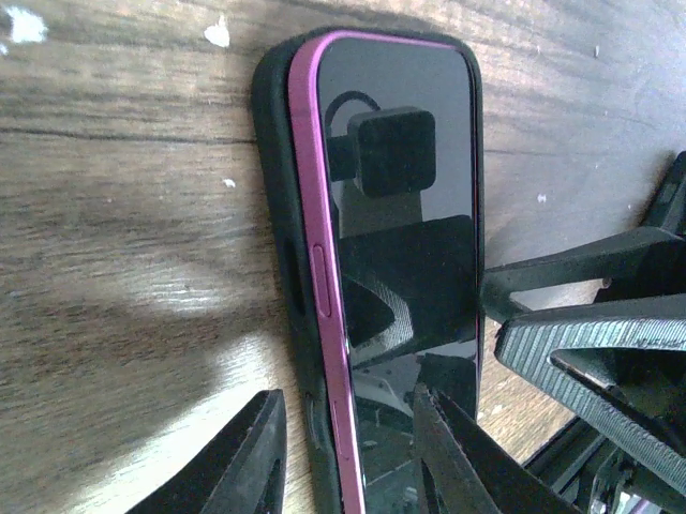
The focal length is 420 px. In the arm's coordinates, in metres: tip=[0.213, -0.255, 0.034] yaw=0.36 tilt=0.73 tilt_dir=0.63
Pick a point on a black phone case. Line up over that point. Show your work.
Black phone case: pixel (270, 79)
Where the gripper would land: (300, 380)
Gap right in the picture ≈ -0.005 m
Gap up in the picture ≈ 0.072 m
Picture right, in the arm's axes = (cos(yaw), sin(yaw)) = (cos(0.36), sin(0.36)) = (0.936, 0.352)
Picture up, in the arm's axes = (-sin(yaw), cos(yaw)) = (-0.352, 0.936)
Move = gap right × picture right + gap up × picture up = -0.005 × (0.936, 0.352) + 0.072 × (-0.352, 0.936) = (-0.030, 0.066) m
Goal = tip + move = (0.213, -0.255) + (-0.030, 0.066) = (0.183, -0.189) m
Distance to move = √((-0.030)² + 0.066²) = 0.072 m
Lined up already (within 0.02 m)? 0.072 ≥ 0.02, so no
